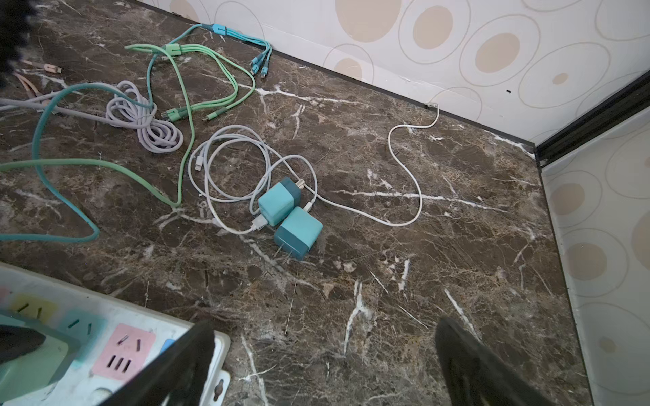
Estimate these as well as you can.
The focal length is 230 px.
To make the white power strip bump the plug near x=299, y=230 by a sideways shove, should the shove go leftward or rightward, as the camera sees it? rightward
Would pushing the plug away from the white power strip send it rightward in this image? yes
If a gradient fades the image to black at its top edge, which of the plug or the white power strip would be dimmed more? the plug
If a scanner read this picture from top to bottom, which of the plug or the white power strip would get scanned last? the white power strip
